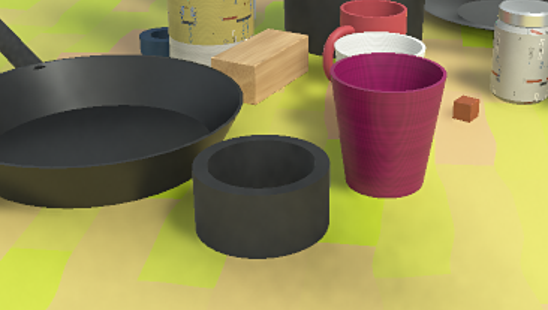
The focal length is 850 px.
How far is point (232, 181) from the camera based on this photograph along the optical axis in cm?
64.5

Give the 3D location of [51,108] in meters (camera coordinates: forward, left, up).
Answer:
(0.804, 0.201, 0.044)

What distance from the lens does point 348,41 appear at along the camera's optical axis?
746 millimetres

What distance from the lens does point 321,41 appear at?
94.3 cm

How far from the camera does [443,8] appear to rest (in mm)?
1088

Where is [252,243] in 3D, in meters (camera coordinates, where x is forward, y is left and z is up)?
(0.577, 0.014, -0.058)

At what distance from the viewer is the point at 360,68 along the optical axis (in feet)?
2.22

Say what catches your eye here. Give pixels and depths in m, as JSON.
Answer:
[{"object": "pan", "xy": [83, 122], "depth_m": 0.785}, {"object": "block", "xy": [264, 63], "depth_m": 0.820}]

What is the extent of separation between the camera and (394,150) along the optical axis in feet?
2.06

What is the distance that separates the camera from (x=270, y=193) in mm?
563

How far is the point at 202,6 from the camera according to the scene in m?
0.85
